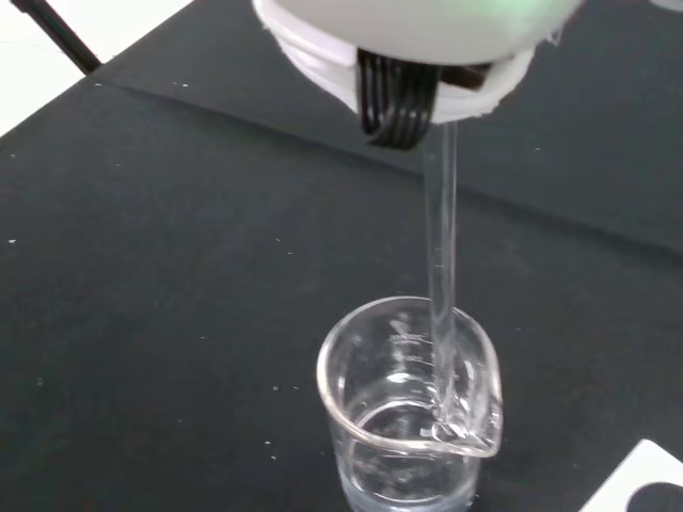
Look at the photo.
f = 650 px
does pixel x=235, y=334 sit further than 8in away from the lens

Yes

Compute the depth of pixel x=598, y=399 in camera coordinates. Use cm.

33.8cm

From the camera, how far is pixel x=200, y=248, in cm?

43.3cm

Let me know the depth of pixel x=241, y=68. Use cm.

57.5cm

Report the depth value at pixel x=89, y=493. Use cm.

32.7cm

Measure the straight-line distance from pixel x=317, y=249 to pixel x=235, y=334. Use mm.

80mm

